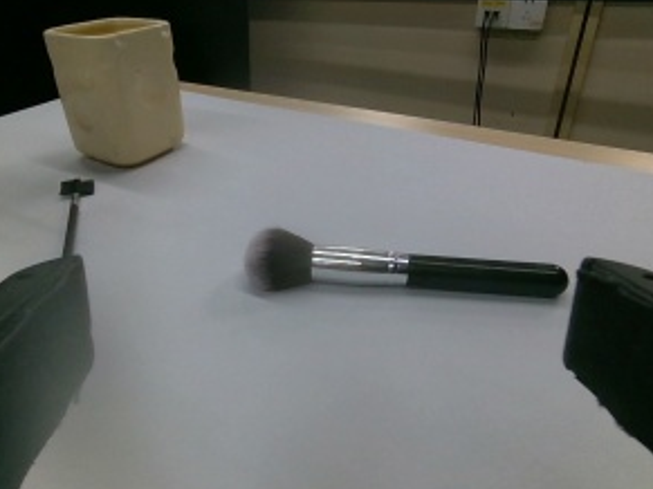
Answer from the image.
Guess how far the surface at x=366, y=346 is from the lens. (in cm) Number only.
22.8
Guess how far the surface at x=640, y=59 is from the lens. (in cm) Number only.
126.7
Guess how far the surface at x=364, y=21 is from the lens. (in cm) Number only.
148.9
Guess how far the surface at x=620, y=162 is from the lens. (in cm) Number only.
45.0
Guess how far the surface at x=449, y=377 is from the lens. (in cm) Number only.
21.2
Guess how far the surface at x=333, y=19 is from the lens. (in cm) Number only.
152.6
